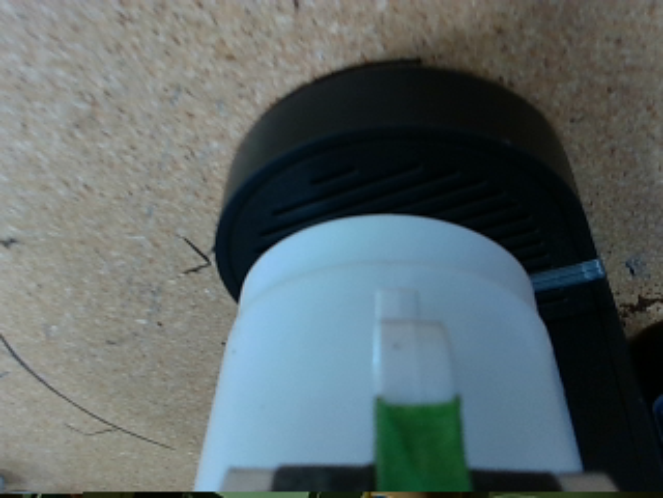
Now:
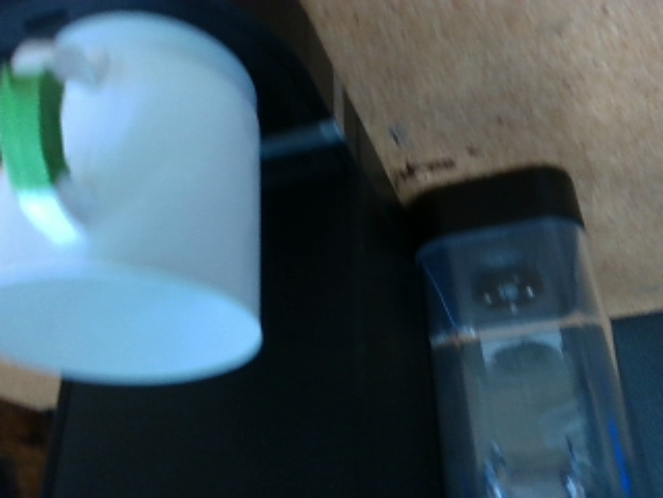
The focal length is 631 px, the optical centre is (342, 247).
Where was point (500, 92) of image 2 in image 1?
out of view
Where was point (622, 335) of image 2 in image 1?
out of view
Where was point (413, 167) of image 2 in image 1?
[646, 300]
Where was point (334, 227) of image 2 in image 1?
[597, 373]
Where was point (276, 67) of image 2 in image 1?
[550, 209]
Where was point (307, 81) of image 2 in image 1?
[579, 221]
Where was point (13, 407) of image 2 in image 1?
out of view
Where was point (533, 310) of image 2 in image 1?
out of view
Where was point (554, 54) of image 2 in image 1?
out of view
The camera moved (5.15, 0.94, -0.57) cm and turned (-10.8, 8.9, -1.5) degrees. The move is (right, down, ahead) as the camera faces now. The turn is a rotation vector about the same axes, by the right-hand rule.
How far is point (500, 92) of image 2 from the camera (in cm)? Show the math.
Same point in image 1: out of view, so can't triangulate
Depth ≈ 24.6 cm
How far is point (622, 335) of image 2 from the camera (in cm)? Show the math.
Same point in image 1: out of view, so can't triangulate
Depth ≈ 44.4 cm
